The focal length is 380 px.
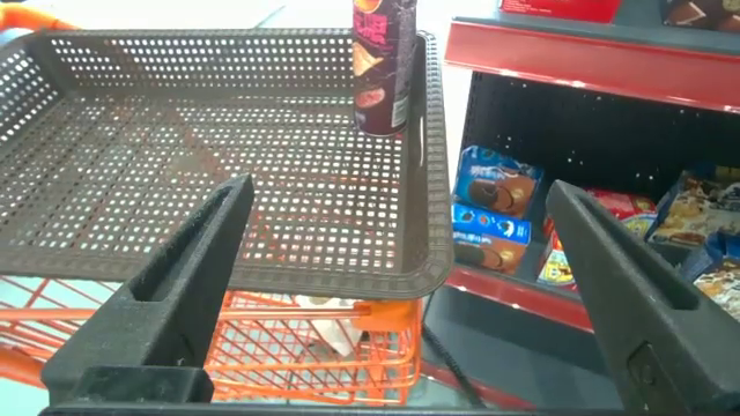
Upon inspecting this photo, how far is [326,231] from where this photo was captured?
0.37 meters

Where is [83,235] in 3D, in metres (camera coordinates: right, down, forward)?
(-0.291, 0.022, 0.381)

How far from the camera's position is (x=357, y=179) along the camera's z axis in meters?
0.41

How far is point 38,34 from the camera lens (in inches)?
19.28

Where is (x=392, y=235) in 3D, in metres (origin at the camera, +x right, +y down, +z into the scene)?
(0.022, 0.021, 0.361)

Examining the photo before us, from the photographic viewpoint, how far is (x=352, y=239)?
1.187ft

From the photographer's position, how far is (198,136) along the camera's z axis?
467 millimetres

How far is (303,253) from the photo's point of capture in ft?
1.17

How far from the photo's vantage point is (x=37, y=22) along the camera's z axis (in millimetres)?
501

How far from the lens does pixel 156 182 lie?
1.389 feet

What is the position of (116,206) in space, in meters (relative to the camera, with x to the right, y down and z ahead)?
(-0.273, -0.007, 0.404)

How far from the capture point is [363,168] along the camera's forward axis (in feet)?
1.37
